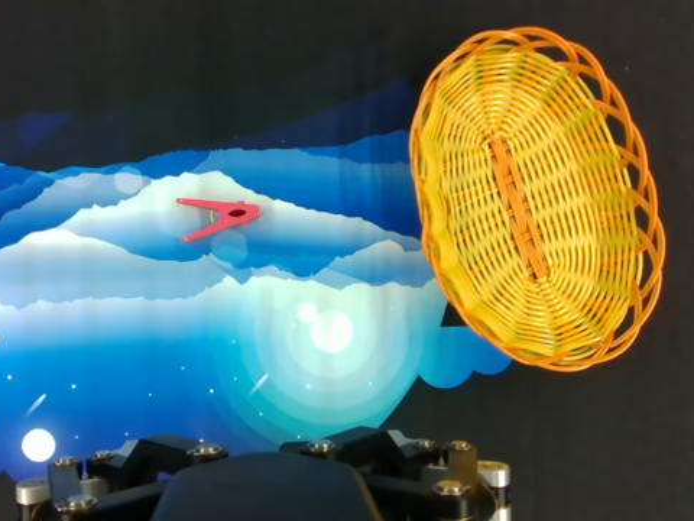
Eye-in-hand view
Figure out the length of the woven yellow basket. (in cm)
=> 21.4 centimeters
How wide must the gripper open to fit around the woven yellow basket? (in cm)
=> 14.8 centimeters
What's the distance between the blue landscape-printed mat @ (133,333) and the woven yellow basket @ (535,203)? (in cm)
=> 28.5 centimeters
